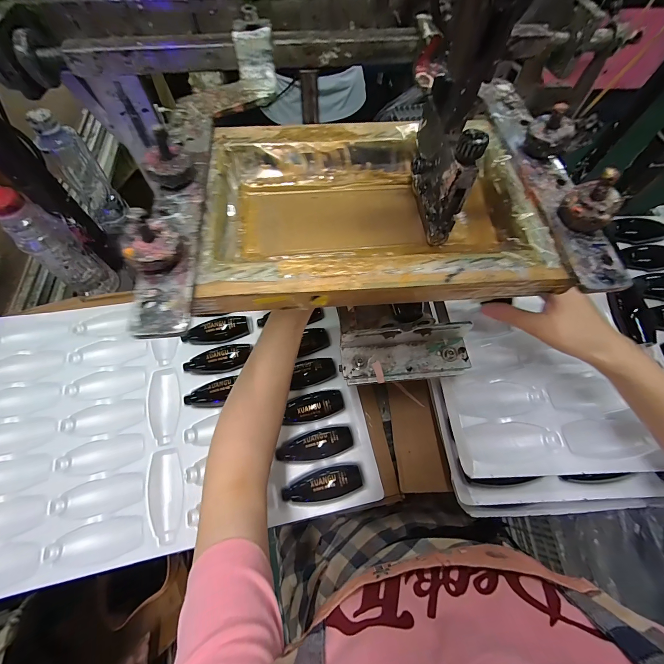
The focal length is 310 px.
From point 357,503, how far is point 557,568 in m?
0.896

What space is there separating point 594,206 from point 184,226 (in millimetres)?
258

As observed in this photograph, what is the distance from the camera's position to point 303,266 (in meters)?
0.198

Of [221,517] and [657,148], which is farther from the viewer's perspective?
[657,148]

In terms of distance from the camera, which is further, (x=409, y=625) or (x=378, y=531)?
(x=378, y=531)

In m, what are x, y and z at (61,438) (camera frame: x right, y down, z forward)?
(-0.373, 0.147, 0.429)

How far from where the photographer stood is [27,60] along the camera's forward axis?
0.843 feet

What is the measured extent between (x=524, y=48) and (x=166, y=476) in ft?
2.029

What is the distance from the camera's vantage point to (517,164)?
9.28 inches

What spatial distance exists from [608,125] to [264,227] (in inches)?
24.65

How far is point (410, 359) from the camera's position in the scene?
0.342 meters

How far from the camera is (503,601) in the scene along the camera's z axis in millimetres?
219

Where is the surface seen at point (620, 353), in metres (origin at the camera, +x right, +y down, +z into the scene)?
(0.256, 0.019, 0.276)

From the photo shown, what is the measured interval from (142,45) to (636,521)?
1.055m

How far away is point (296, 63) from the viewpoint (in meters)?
0.280

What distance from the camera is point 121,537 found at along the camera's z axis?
0.381m

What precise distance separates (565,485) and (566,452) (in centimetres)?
5.2

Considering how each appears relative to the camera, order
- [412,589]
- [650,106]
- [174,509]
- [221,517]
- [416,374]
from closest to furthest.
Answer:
1. [412,589]
2. [221,517]
3. [416,374]
4. [174,509]
5. [650,106]

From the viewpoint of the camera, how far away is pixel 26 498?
39.6 cm

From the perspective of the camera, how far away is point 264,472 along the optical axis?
0.308m

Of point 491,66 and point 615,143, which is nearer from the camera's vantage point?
point 491,66

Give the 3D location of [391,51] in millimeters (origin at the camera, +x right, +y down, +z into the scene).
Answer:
(53, -251, 278)

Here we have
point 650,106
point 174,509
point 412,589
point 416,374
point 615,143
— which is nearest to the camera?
point 412,589
